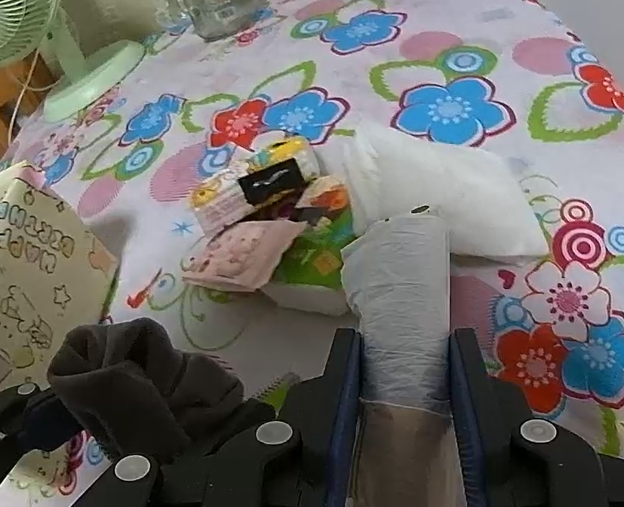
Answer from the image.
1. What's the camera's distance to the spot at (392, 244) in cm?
12.5 centimetres
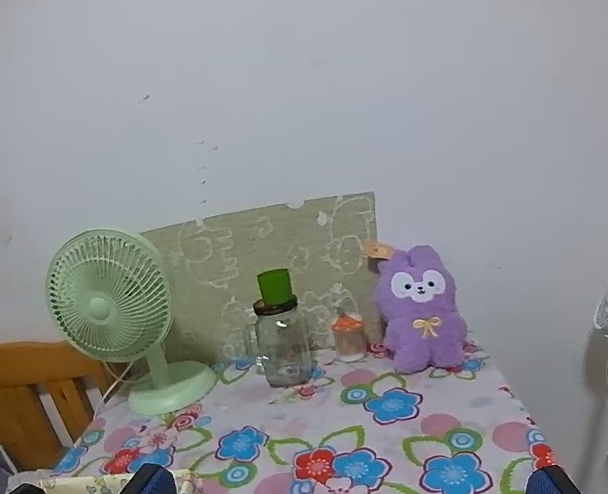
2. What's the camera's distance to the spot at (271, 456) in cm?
48.2 centimetres
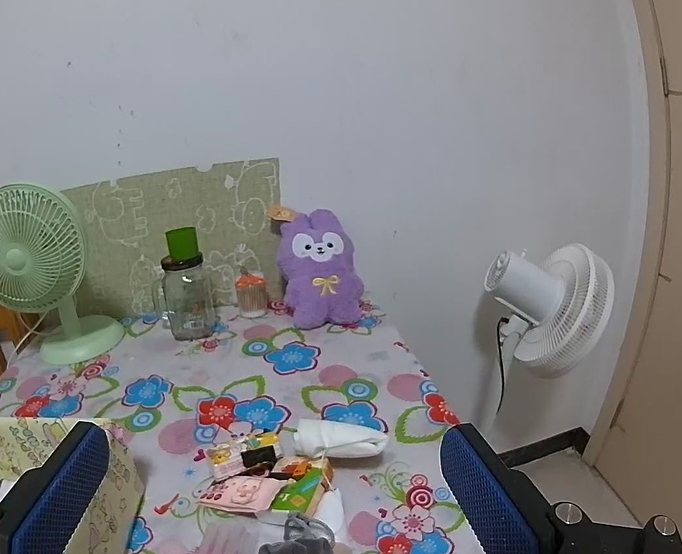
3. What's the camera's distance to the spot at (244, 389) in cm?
50.7 centimetres
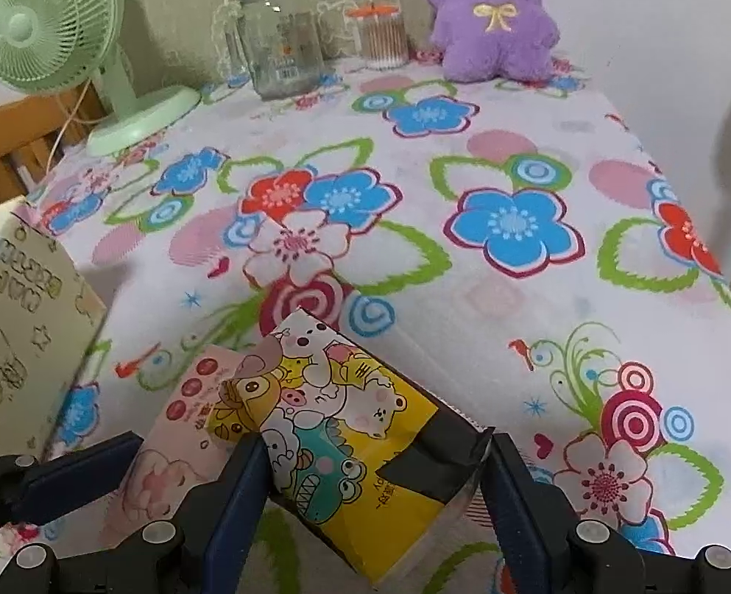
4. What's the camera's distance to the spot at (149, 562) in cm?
6.3 centimetres
